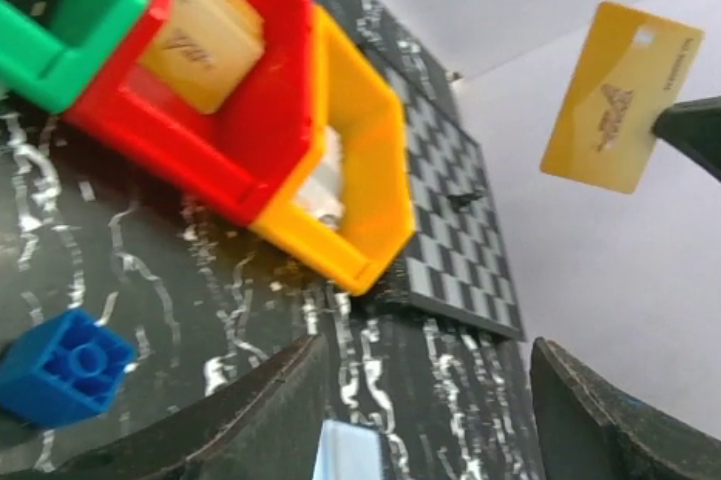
Question: Is the gripper lined up with the gold credit card at 636,57 to within 2 inches?
Answer: no

Question: What's the distance between the gripper's fingertips and the small blue block at 60,375?
Answer: 6.7 inches

Question: Is the gripper going to be short of the gold credit card at 636,57 even after moving 10 inches in the direction it points?
Answer: no

